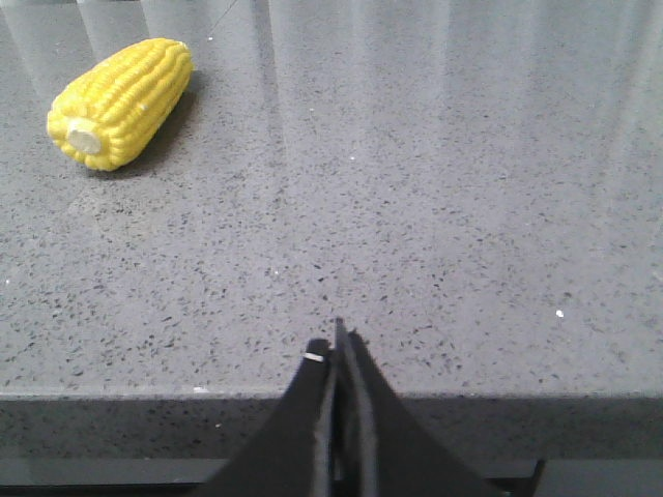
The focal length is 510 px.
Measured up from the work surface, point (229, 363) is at 0 millimetres.
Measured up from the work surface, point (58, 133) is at 29 millimetres.
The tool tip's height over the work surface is 44 millimetres.
